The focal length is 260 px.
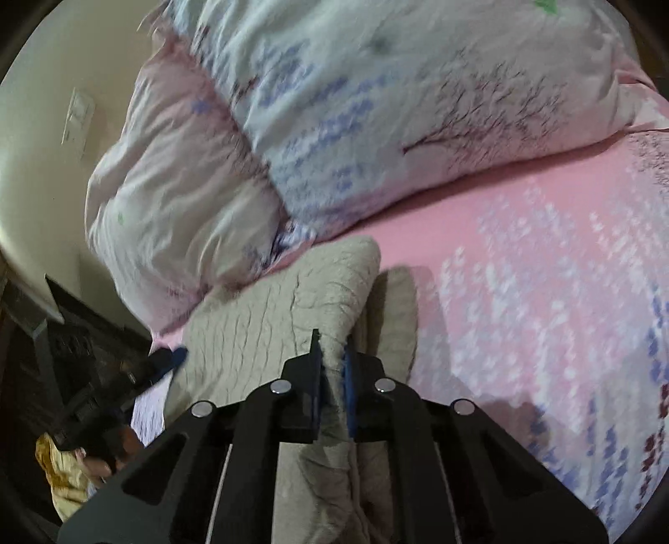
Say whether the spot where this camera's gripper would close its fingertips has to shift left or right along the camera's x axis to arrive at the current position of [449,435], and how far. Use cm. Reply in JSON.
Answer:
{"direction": "right", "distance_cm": 3.3}

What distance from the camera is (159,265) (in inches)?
11.94

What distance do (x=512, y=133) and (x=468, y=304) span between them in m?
0.128

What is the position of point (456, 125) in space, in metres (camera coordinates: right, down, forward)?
(0.086, -0.103, 0.142)

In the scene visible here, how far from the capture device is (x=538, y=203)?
0.452 ft

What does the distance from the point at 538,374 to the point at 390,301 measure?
0.108 metres

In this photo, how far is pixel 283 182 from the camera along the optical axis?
239 millimetres

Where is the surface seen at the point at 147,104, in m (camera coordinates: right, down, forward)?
(-0.217, -0.197, 0.190)

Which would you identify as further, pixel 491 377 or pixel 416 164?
pixel 416 164

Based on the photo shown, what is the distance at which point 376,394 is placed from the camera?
0.074 metres

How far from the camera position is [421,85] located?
0.420 feet

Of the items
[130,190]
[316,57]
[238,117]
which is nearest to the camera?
[316,57]

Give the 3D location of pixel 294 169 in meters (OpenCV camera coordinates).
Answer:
(-0.036, -0.095, 0.219)

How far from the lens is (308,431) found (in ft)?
0.212

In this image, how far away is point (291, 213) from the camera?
26.9 centimetres

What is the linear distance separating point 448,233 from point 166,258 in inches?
13.09

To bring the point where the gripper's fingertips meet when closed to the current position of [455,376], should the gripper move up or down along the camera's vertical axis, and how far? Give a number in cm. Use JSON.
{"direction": "down", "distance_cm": 2.1}

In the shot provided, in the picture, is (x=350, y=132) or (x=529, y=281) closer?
(x=529, y=281)

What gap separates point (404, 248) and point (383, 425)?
15.5 cm

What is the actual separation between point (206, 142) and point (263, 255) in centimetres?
15.1

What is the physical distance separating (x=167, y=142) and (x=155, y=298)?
10.97 inches

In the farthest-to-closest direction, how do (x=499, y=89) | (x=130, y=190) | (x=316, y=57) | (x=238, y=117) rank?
1. (x=130, y=190)
2. (x=238, y=117)
3. (x=316, y=57)
4. (x=499, y=89)

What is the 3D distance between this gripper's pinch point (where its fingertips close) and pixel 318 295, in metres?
0.031

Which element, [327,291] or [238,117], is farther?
[238,117]

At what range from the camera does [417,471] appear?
43mm

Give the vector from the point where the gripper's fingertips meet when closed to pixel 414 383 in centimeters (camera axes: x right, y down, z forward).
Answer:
(4.8, 2.9, 1.0)

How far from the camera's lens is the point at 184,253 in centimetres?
29.6
